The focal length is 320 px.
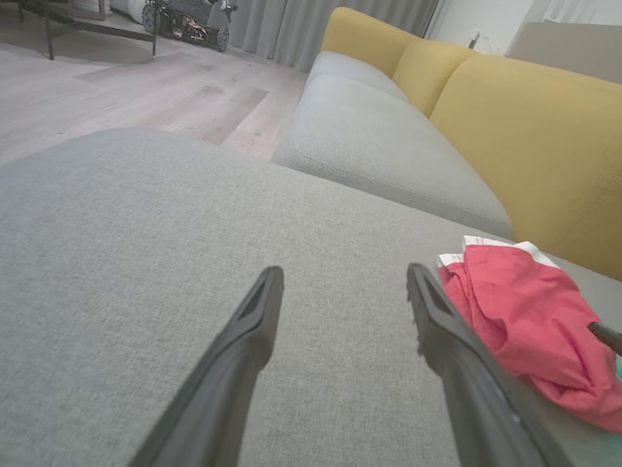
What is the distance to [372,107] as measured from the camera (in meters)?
1.019

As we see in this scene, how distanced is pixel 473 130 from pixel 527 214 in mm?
491

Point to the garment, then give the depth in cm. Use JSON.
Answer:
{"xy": [530, 318], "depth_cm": 24.4}

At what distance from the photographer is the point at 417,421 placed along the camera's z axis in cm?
18.9

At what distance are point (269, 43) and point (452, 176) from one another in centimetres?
332.3

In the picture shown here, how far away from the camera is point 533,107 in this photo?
0.802 metres

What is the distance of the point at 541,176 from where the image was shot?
0.700m

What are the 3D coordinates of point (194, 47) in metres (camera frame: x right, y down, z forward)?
(-0.972, -1.561, 2.782)

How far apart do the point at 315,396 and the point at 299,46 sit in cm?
378.3

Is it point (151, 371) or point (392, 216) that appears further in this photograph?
point (392, 216)

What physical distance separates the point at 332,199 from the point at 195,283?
0.217 metres

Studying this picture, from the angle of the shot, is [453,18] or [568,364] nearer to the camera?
[568,364]

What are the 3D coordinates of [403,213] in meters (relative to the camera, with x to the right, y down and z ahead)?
(0.132, -0.029, 0.440)

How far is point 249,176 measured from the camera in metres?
0.396

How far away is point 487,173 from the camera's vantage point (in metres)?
0.915

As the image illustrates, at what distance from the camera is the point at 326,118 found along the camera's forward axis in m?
0.797

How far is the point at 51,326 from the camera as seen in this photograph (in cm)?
18.8

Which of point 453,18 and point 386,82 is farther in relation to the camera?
point 453,18
